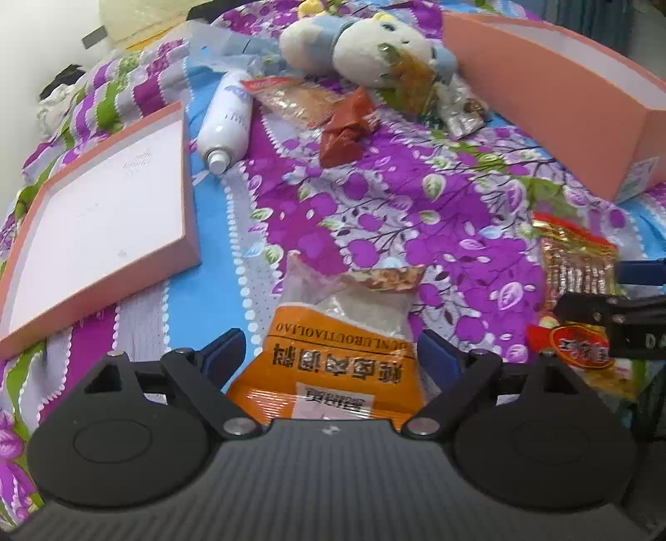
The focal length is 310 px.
> how much farther is the yellow-green bag at (410, 81) compared to the flowery bedspread at (396, 196)
Answer in mm.
69 millimetres
> Depth to the open pink box at (554, 96), please. Answer in mm.
227 millimetres
> Is pixel (399, 312) less than 300 millimetres from the camera?
yes
> Is pixel (475, 82) or is the red wrapper at (346, 129) the farther one from the camera?
pixel (475, 82)
> I want to know how far pixel (432, 373) is from the camera. Answer in mm.
120 millimetres
